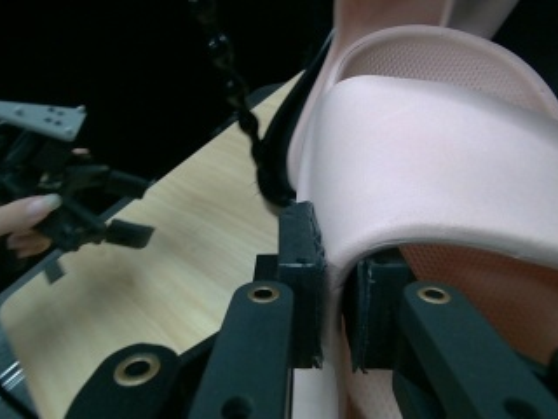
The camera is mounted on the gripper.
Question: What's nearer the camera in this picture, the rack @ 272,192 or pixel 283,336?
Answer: not in view

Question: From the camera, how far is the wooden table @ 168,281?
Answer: 15.9 in

